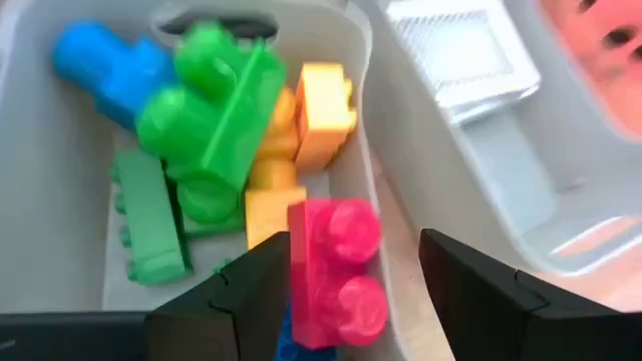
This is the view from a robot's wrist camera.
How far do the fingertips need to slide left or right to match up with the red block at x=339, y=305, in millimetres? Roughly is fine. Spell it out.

four millimetres left

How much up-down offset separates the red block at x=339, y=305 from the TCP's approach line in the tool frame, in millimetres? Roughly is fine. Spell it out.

thirty-two millimetres down

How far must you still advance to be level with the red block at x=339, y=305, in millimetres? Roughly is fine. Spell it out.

six millimetres

